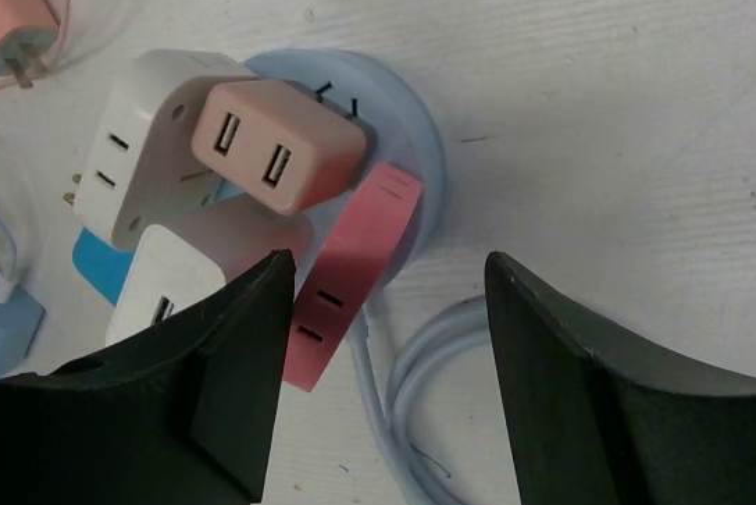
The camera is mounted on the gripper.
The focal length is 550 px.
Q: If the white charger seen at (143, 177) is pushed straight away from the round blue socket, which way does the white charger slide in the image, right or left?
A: left
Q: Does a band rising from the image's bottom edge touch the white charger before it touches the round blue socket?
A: yes
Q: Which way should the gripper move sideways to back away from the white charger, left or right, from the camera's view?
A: right
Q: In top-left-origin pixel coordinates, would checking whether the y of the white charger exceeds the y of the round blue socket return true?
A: yes
